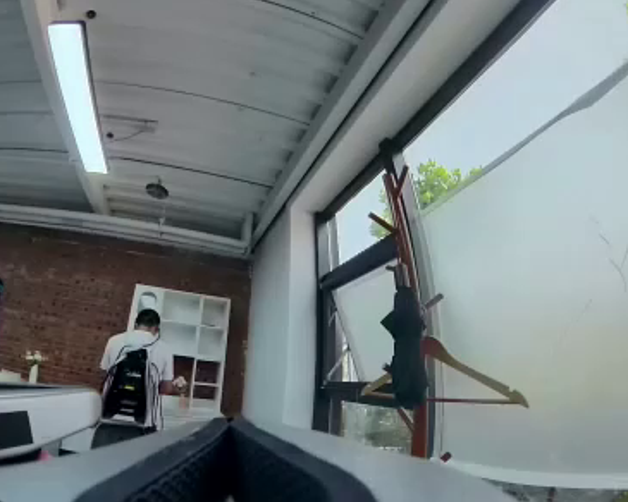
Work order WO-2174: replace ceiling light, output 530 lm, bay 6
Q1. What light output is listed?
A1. 530 lm

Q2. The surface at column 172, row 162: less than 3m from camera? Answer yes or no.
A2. Yes

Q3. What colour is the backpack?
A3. Mostly black

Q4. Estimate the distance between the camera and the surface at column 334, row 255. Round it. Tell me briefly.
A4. Roughly 2.3m.

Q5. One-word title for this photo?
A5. Workspace

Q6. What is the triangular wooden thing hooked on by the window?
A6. It is a wooden clothes hanger.

